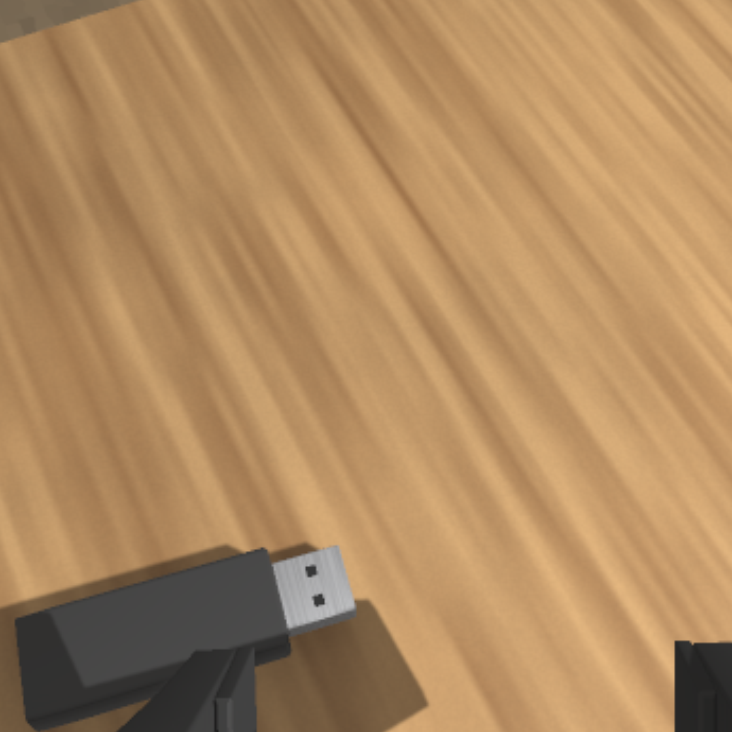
how far is the plug off the gripper centerline, left or right? Round it. 5 centimetres to the left.
What's the distance between the gripper's fingertips and the spot at pixel x=136, y=658? Round it. 6 centimetres.
Is the plug beyond where the jaws end up after a 2 centimetres advance along their pointing direction? Write 1 for yes and 0 for no. 1
